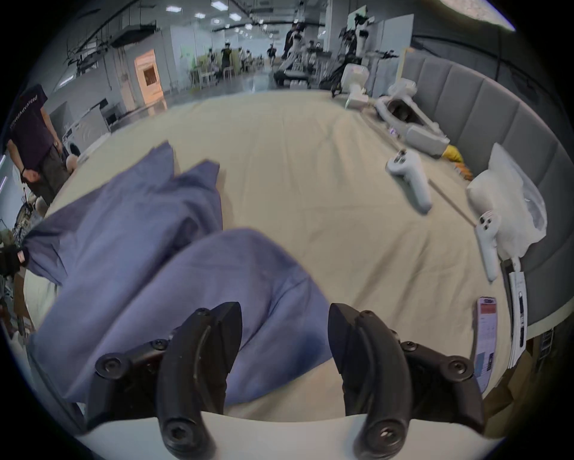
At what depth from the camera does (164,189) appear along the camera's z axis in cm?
20.7

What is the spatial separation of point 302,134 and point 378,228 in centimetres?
24.7

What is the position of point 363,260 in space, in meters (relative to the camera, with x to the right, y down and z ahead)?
(0.082, 0.033, 0.170)

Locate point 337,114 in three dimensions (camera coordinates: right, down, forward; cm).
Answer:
(14.8, -33.6, 40.8)

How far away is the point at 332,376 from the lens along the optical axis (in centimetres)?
10.9

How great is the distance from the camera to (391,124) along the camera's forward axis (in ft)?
1.170

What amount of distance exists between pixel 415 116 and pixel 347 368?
0.626m

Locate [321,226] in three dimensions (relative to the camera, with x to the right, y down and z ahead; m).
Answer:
(0.040, -0.004, 0.193)

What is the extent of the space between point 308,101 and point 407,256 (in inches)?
22.72

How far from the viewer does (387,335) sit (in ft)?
0.198

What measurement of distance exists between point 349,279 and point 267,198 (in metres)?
0.139

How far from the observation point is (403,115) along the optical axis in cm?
41.5

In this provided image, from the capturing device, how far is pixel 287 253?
0.566 ft

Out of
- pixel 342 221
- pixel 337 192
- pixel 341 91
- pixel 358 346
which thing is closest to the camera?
pixel 358 346

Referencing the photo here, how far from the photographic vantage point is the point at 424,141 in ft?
0.971

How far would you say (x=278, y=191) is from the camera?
223 millimetres

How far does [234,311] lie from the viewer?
0.097m

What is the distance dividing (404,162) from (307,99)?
1.515 ft

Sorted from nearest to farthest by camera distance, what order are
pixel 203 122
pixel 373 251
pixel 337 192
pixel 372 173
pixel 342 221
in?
pixel 373 251, pixel 342 221, pixel 337 192, pixel 372 173, pixel 203 122

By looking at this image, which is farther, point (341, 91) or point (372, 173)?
point (341, 91)

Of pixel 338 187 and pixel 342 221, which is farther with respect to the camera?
pixel 338 187

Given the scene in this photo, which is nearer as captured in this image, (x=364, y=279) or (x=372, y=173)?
(x=364, y=279)

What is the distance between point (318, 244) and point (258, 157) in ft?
0.595
